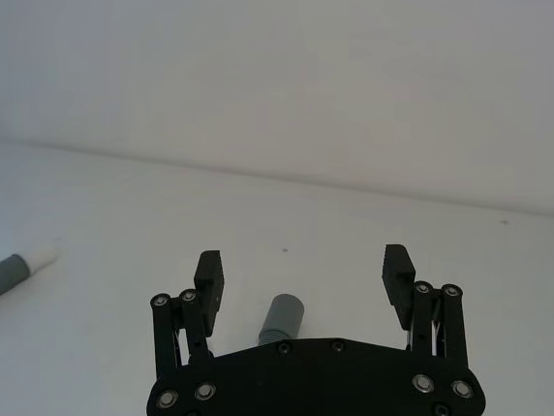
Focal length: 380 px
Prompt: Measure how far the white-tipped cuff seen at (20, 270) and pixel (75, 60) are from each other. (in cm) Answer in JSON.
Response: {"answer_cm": 34.6}

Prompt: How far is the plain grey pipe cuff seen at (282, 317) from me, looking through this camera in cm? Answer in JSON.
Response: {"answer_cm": 28.3}

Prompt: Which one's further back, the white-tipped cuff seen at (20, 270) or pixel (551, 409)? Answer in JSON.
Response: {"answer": "white-tipped cuff seen at (20, 270)"}

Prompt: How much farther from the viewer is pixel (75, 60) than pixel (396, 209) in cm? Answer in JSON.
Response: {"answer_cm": 12.9}

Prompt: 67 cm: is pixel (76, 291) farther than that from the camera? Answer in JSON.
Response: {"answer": false}

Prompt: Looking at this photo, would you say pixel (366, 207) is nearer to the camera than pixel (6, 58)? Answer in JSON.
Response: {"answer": true}

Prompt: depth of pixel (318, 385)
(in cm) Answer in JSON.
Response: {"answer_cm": 10.2}

